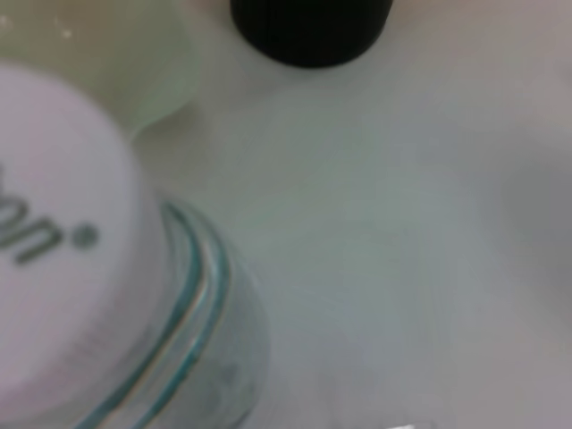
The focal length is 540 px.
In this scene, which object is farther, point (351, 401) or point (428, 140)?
point (428, 140)

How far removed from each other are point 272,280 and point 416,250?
2.60 inches

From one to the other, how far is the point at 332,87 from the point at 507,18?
0.106m

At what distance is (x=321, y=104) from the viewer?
267 mm

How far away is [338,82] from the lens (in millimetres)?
272

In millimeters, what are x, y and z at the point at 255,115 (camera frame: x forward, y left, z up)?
(263, 12, 49)

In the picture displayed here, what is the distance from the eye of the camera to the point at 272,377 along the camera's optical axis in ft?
0.721

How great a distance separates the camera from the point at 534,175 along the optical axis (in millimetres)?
260

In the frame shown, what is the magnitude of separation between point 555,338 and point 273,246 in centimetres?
12.6

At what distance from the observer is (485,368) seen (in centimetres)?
22.6

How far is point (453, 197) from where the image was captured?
25.3 centimetres

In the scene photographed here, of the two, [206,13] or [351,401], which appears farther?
[206,13]

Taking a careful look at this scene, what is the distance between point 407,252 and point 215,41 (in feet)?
0.463

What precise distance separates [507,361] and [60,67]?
0.782 ft

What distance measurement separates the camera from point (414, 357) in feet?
0.741

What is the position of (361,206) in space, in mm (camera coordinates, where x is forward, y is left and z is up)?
(249, -37, 5)

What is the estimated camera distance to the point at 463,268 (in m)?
0.241

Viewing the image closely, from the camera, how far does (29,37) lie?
0.261 meters

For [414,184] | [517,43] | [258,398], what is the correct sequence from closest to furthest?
[258,398] < [414,184] < [517,43]

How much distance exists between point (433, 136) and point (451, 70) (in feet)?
0.134

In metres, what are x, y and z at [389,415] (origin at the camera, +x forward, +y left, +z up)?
(0.217, -0.043, -0.079)

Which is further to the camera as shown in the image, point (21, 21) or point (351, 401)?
point (21, 21)

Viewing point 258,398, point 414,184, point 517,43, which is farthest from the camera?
point 517,43
